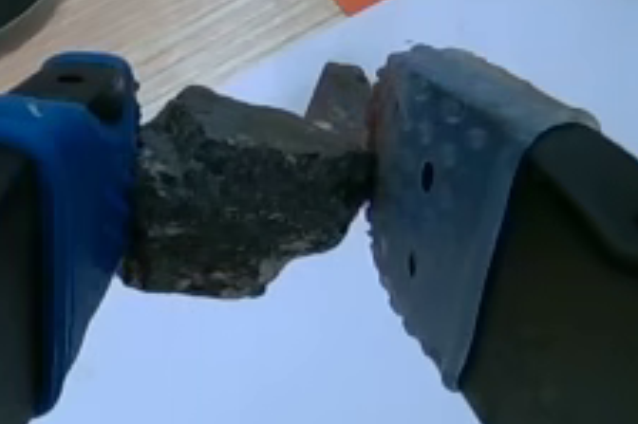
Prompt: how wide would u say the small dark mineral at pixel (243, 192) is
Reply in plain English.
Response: 2.8 centimeters

